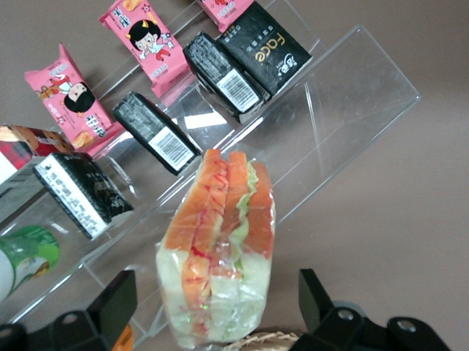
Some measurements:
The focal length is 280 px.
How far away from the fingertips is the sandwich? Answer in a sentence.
The sandwich lies roughly 0.044 meters from the fingertips.
